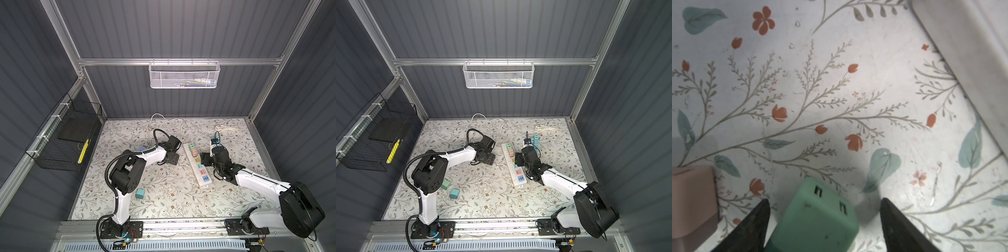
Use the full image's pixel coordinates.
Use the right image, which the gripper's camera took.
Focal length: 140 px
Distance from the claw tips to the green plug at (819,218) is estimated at two centimetres.
